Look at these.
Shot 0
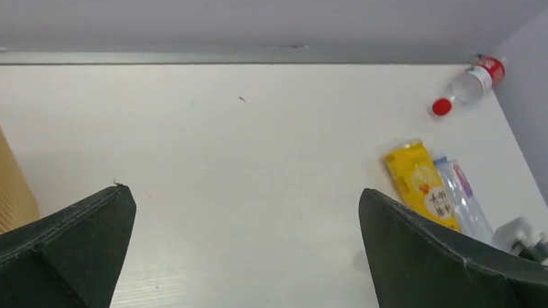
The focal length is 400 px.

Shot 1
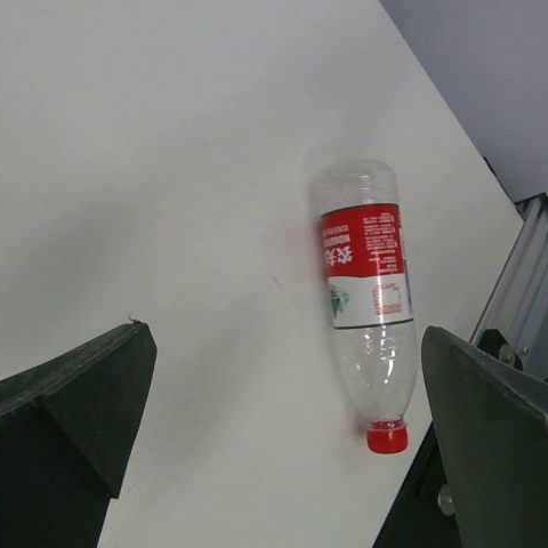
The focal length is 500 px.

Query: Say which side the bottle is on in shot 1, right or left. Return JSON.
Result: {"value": "right"}
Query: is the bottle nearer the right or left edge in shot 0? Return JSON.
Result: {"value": "right"}
